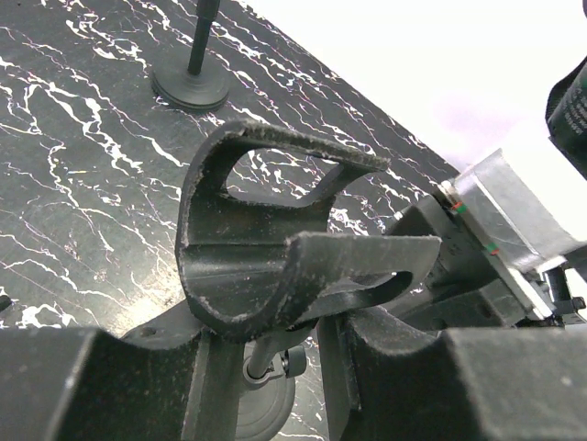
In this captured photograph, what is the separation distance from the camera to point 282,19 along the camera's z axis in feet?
2.109

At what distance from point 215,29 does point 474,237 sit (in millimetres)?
556

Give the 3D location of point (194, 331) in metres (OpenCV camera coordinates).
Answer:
(-0.020, 0.023, 0.077)

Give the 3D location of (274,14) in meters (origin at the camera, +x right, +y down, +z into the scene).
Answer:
(-0.022, -0.376, 0.642)

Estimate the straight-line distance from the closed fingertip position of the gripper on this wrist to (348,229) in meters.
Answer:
0.373

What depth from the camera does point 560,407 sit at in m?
0.030

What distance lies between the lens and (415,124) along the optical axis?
670 mm

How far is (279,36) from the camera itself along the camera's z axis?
2.074ft

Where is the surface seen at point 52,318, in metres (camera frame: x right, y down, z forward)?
(-0.219, 0.089, 0.333)

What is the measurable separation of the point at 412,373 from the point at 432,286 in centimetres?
20.0

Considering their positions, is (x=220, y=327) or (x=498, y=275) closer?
(x=220, y=327)

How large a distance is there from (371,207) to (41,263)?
42.3 centimetres

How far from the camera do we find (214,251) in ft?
0.269

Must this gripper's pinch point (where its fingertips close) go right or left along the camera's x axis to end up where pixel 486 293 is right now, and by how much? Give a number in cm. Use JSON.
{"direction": "right", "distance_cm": 9.6}

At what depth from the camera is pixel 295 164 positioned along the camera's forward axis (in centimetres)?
52.4

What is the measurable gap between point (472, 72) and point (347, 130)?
21.6 centimetres

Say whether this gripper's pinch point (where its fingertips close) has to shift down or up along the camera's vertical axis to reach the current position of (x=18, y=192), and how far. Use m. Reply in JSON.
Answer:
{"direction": "up", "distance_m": 0.050}

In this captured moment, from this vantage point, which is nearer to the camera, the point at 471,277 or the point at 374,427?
the point at 374,427

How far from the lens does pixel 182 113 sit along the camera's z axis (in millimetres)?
484

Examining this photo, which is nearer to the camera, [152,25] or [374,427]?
[374,427]

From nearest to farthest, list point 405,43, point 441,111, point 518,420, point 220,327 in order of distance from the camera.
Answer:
point 518,420 < point 220,327 < point 405,43 < point 441,111

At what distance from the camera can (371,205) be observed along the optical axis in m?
0.549

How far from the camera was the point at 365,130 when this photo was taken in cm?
61.6

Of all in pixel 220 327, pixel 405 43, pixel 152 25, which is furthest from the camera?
pixel 405 43

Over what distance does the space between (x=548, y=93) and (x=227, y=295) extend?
65.3 centimetres

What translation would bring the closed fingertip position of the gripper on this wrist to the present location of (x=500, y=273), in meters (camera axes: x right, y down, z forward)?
(0.102, 0.005, 0.018)

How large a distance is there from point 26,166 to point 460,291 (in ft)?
1.399
